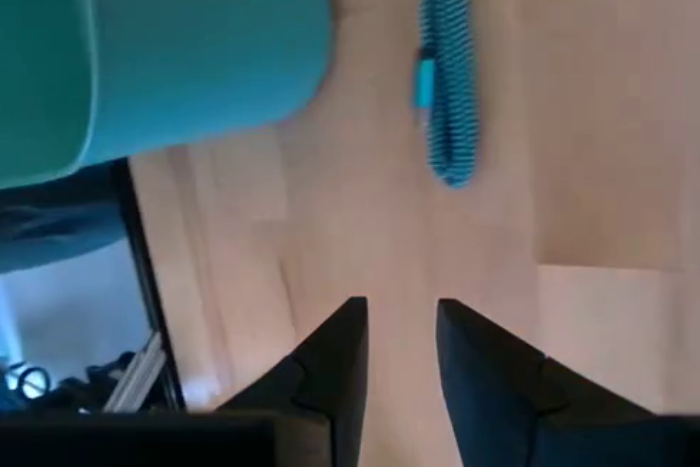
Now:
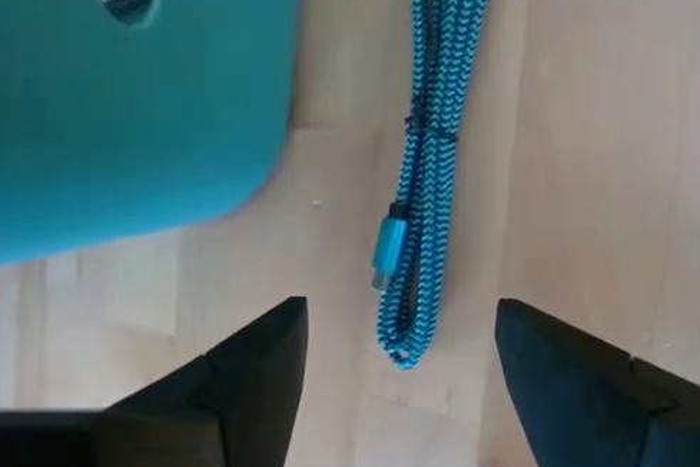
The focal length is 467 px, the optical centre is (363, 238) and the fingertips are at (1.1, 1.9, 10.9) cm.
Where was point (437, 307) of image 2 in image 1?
[473, 128]
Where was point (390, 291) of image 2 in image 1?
[432, 125]
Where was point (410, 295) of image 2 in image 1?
[449, 124]
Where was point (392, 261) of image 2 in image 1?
[428, 96]
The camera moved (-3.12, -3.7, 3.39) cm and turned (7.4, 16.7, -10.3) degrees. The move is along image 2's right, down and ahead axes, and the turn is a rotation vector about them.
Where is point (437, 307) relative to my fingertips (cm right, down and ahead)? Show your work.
Same point in image 1: (473, 128)
Lens distortion: small
With the camera's turn undone = (473, 128) rotated by (-7.4, -16.7, 10.3) degrees = (346, 201)
Disparity in y = 201 - 307 = -106 px
Pixels from centre = 201 - 238 = -37 px
Depth = (focal length · move down - pixels from centre · move ahead) / disparity = (467 · (-3.7) - (-37) · 3.39) / (-106) = (-1727.9 - (-125.43)) / (-106) = -1602.47 / (-106) = 15.1 cm
Right of the camera = (x - centre x) · depth / focal length = (437 - 363) · 15.1 / 467 = 2.4 cm
Down from the camera = (y - centre y) · depth / focal length = (307 - 238) · 15.1 / 467 = 2.2 cm
From the fingertips = (right, down, depth) - fingertips = (2.4, 2.2, 15.1) - (1.1, 1.9, 10.9) = (1.3, 0.3, 4.2) cm
Would the fingertips close on that exact spot? no
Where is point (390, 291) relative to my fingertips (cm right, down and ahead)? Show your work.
Same point in image 1: (432, 125)
Lens distortion: small
With the camera's turn undone = (432, 125) rotated by (-7.4, -16.7, 10.3) degrees = (309, 189)
Disparity in y = 189 - 291 = -102 px
Pixels from centre = 189 - 238 = -49 px
Depth = (focal length · move down - pixels from centre · move ahead) / disparity = (467 · (-3.7) - (-49) · 3.39) / (-102) = (-1727.9 - (-166.11)) / (-102) = -1561.79 / (-102) = 15.3 cm
Right of the camera = (x - centre x) · depth / focal length = (390 - 363) · 15.3 / 467 = 0.9 cm
Down from the camera = (y - centre y) · depth / focal length = (291 - 238) · 15.3 / 467 = 1.7 cm
From the fingertips = (right, down, depth) - fingertips = (0.9, 1.7, 15.3) - (1.1, 1.9, 10.9) = (-0.2, -0.2, 4.4) cm
Would the fingertips close on that exact spot? no
